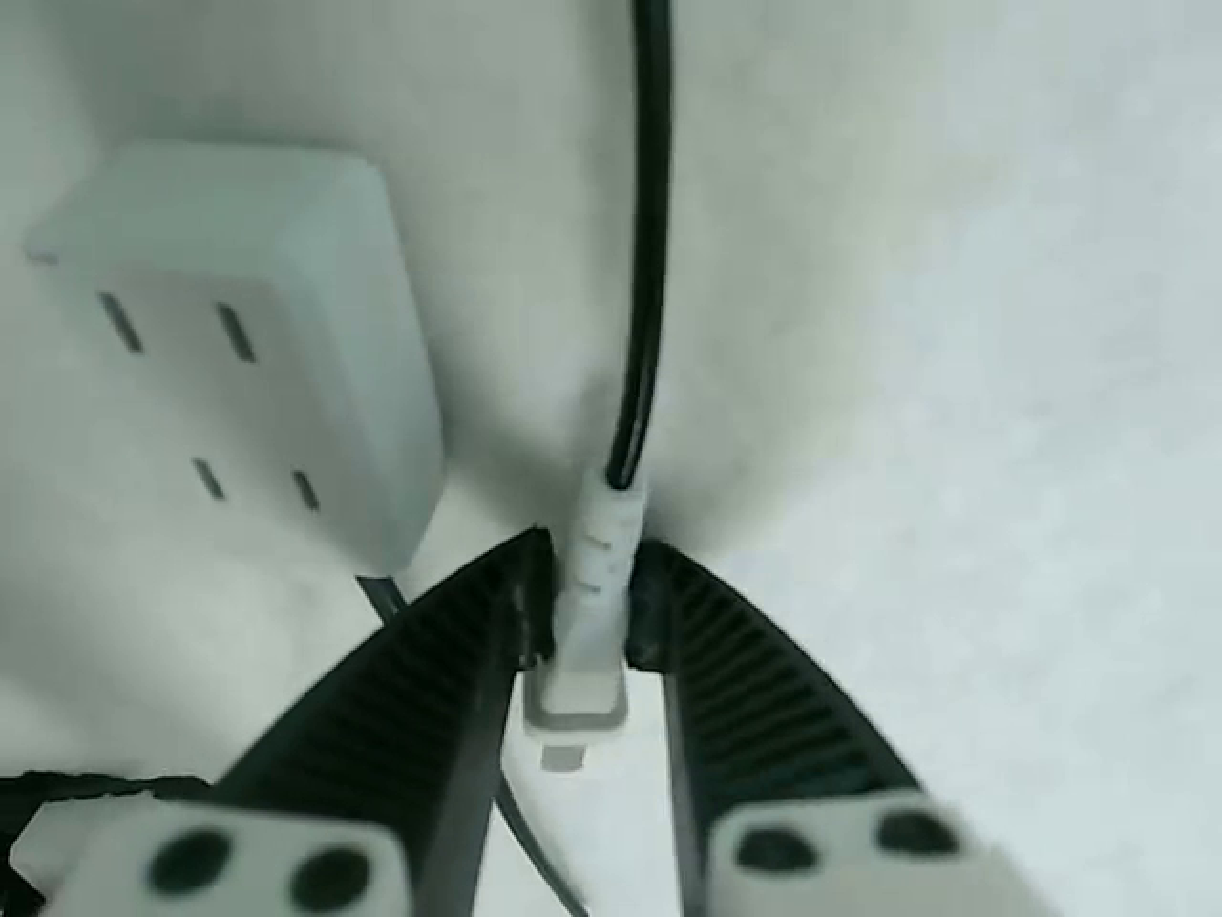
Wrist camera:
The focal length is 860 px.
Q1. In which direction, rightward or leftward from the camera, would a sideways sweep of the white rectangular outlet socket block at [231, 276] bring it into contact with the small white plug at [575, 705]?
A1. Rightward

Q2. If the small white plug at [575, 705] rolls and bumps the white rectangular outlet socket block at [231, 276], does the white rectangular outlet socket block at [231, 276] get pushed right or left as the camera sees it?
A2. Left

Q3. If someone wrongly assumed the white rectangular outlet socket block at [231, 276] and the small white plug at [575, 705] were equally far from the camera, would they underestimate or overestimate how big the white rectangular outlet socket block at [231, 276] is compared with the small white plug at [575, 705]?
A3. Overestimate

